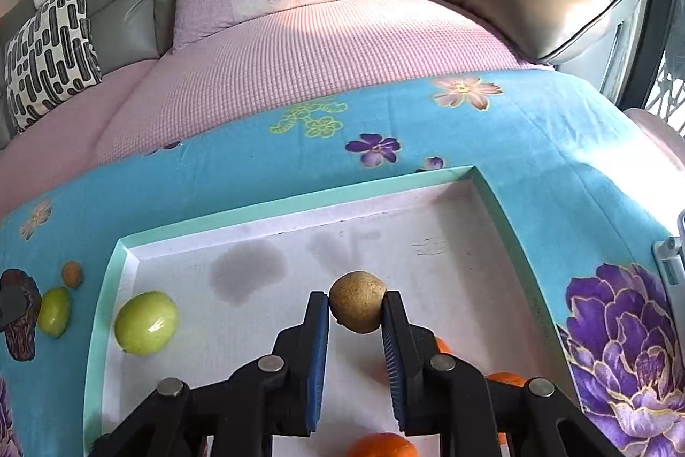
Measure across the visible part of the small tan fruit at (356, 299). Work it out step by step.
Actual span ≈ 2.3 cm
Opposite edges: (350, 330), (362, 270)
Span in pixels = √((362 − 350)² + (330 − 270)²) = 61 px
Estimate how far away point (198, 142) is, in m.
0.342
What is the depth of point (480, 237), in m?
0.215
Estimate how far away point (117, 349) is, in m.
0.190
